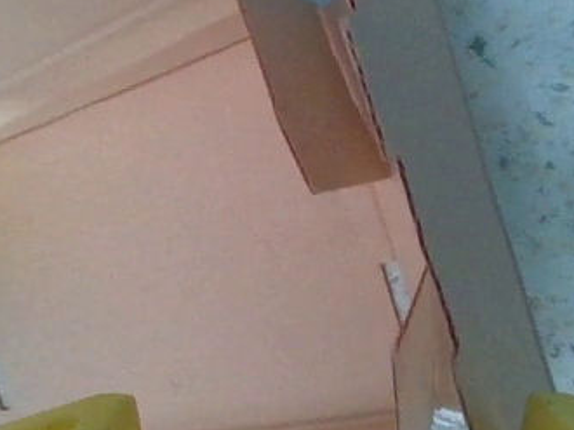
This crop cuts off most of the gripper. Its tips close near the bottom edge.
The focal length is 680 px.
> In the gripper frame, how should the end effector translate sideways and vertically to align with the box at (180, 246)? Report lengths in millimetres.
40 left, then 28 down
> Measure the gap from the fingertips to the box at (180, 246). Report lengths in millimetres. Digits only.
103
